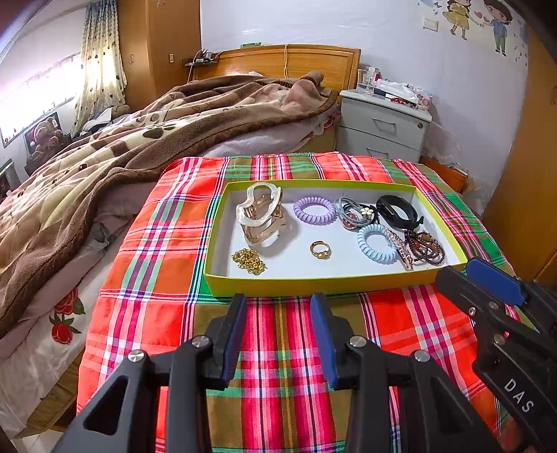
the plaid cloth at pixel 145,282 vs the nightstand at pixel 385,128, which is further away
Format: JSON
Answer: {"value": "nightstand"}
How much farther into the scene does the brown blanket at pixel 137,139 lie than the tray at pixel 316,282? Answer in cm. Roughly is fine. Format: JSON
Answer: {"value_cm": 47}
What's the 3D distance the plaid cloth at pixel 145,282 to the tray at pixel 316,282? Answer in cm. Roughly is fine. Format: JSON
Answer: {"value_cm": 17}
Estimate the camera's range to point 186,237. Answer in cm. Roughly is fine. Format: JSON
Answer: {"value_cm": 25}
